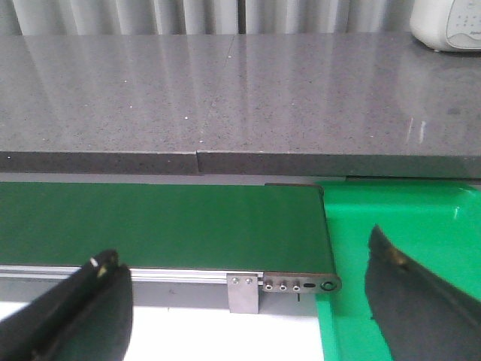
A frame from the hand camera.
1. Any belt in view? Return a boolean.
true
